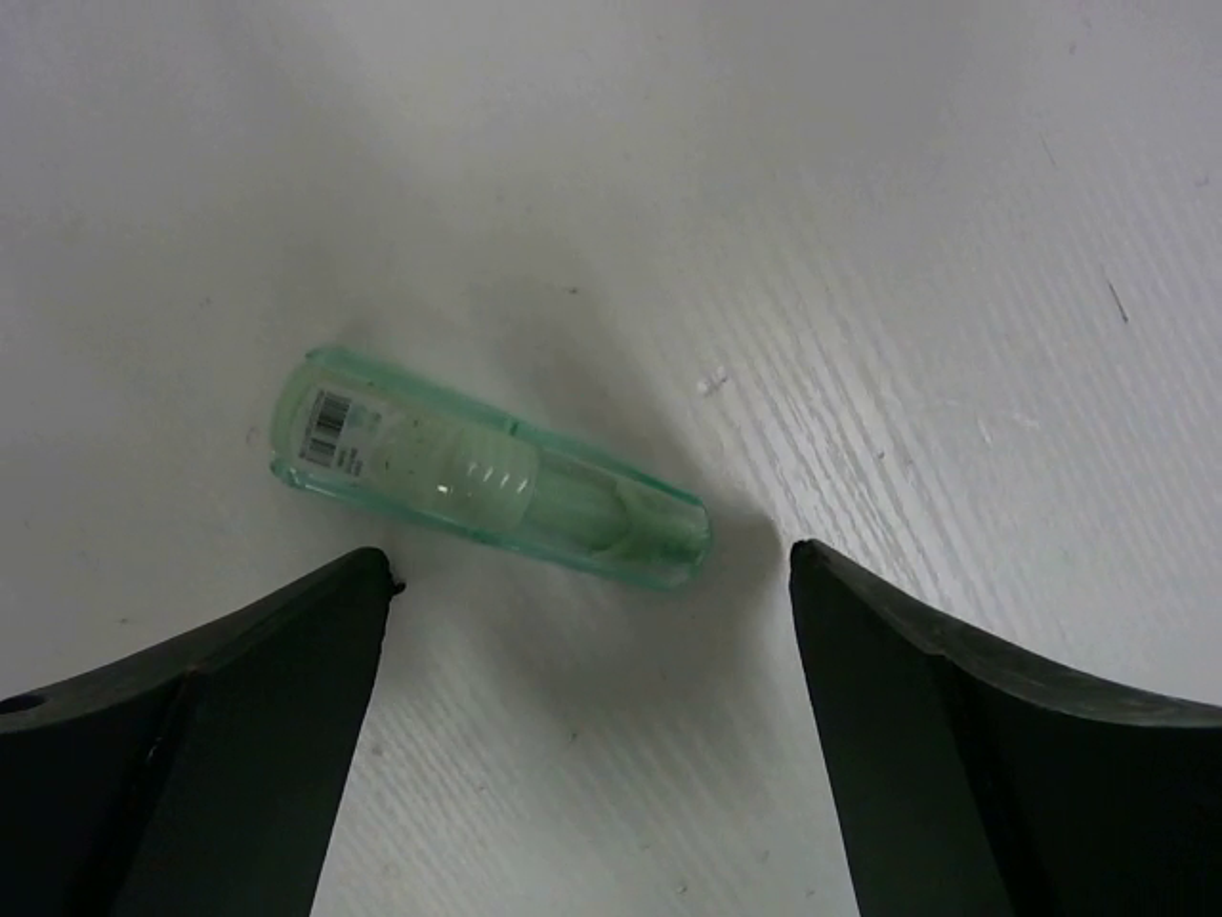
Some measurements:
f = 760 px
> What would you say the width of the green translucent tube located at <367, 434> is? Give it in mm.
25 mm.
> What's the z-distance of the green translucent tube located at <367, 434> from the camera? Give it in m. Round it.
0.14 m.
